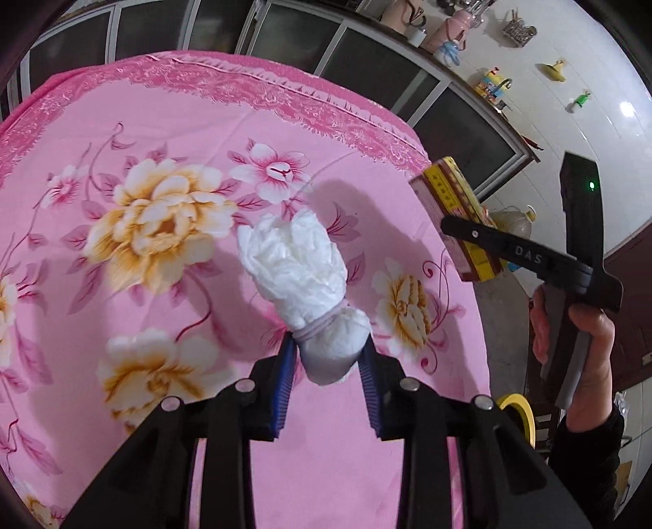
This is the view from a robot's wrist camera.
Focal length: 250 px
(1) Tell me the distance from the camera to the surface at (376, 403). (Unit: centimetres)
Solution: 7.4 centimeters
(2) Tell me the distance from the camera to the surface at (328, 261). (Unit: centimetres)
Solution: 11.3 centimeters
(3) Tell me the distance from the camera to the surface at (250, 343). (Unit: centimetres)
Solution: 16.9 centimeters
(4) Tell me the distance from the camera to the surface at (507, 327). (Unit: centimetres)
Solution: 131.3 centimeters
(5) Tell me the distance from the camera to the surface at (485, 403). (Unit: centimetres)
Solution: 6.0 centimeters
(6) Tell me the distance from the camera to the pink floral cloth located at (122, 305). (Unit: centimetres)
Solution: 13.5 centimeters
